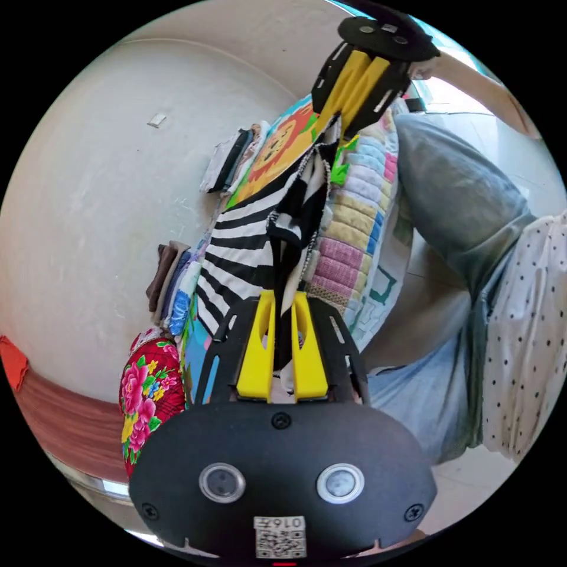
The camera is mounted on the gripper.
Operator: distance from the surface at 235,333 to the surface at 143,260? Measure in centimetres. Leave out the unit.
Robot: 121.4
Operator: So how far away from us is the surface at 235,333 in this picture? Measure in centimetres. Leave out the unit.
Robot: 8.4
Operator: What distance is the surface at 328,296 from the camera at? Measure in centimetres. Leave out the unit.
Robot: 27.0
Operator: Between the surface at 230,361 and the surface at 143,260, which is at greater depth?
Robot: surface at 143,260
